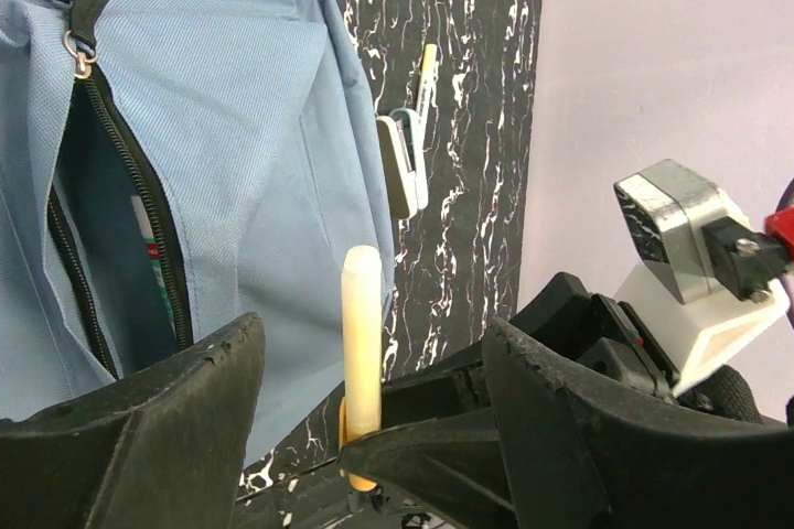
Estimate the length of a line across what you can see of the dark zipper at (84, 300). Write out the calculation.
Physical span ≈ 7.8 cm
Edge pixels: (49, 200), (110, 373)
Span in the image = √((110 − 49)² + (373 − 200)²) = 183 px
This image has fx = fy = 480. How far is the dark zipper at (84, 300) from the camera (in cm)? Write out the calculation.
Distance = focal length × physical span / span in the image = 480 × 7.8 / 183 = 20.5 cm
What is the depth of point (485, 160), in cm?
65.4
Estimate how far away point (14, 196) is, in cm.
19.7
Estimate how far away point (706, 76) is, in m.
0.65
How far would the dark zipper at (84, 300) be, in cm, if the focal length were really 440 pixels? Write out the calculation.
Distance = focal length × physical span / span in the image = 440 × 7.8 / 183 = 18.8 cm
